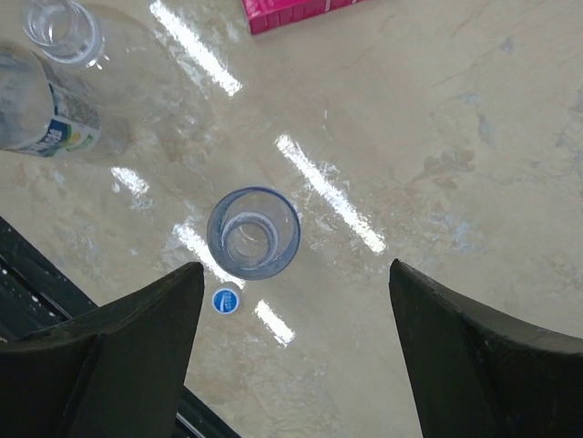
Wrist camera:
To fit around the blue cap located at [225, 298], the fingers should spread 2.8 cm.
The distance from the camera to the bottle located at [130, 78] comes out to 22.0 cm.
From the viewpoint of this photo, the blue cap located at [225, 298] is 38.5 cm away.
